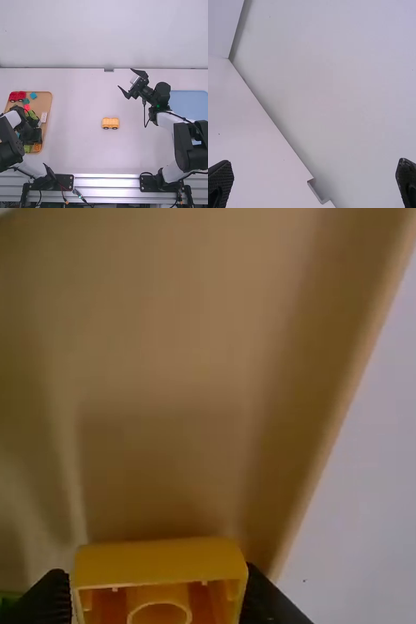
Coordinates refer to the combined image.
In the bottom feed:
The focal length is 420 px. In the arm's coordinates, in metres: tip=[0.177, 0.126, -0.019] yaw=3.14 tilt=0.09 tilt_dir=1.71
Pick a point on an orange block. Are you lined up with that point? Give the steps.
Orange block: at (161, 566)
Spot straight below the gripper: (152, 589)
Gap right in the image ≈ 0.002 m
Gap up in the image ≈ 0.020 m
Image right, in the arm's axes = (cos(yaw), sin(yaw)) = (cos(3.14), sin(3.14)) = (-1.000, 0.002)
Image up, in the arm's axes = (-sin(yaw), cos(yaw)) = (-0.002, -1.000)
Move = gap right · image right + gap up · image up = 0.002 · (-1.000, 0.002) + 0.020 · (-0.002, -1.000) = (-0.002, -0.020) m
New position = tip + move = (0.177, 0.126) + (-0.002, -0.020) = (0.175, 0.106) m
Distance to move = √((-0.002)² + (-0.020)²) = 0.02010 m
Lined up (within 0.02 m)? 0.02010 ≥ 0.02, so no
